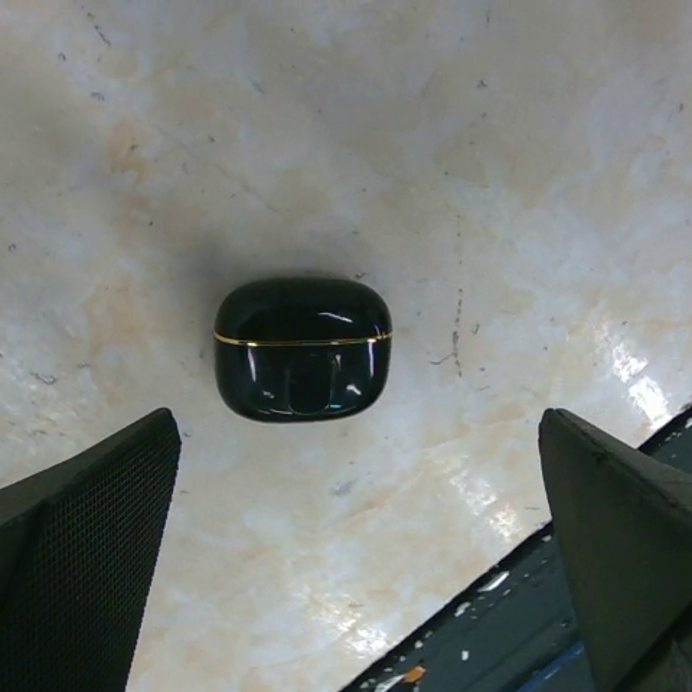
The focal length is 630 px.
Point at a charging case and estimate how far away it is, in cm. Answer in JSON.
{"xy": [302, 349], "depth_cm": 17.9}
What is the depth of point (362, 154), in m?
0.19
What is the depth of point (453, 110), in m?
0.19
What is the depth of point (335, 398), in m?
0.19
